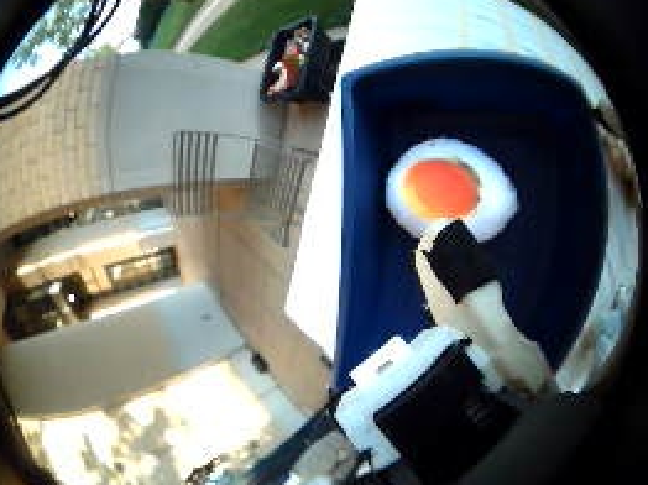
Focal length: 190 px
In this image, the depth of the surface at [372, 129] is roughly 18 centimetres.
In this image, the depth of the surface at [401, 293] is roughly 24 centimetres.
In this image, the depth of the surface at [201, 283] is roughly 384 centimetres.
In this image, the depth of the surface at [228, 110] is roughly 93 centimetres.
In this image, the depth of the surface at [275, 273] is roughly 182 centimetres.
